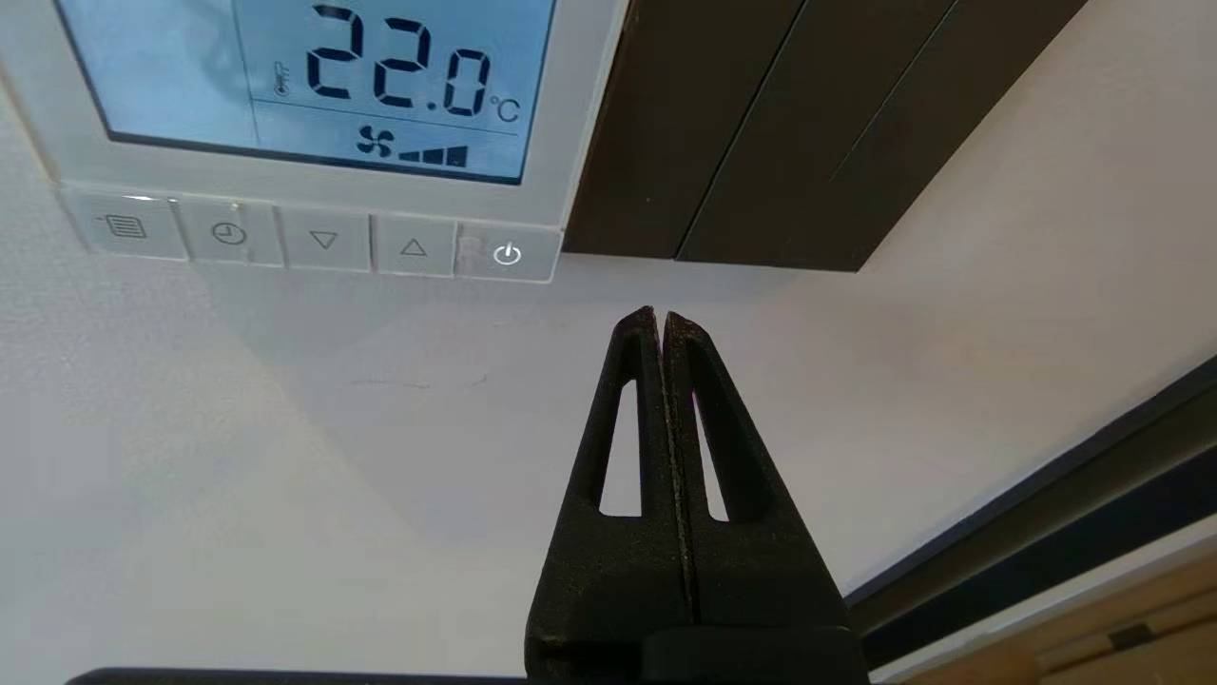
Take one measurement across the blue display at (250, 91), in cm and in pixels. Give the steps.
Actual size ≈ 6.4 cm
Edge pixels: (93, 91), (537, 91)
Size in pixels = 537 − 93 = 444 px
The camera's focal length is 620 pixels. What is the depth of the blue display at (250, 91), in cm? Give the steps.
Depth = focal length × actual size / size in pixels = 620 × 6.4 / 444 = 8.9 cm
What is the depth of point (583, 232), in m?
0.133
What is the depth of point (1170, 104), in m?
0.156
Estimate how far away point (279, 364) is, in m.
0.164
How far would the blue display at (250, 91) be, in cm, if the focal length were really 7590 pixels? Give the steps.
Depth = focal length × actual size / size in pixels = 7590 × 6.4 / 444 = 109.4 cm
